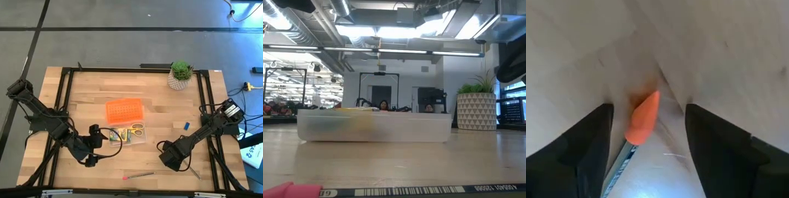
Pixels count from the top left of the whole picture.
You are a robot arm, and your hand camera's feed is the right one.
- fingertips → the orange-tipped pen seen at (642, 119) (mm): 4
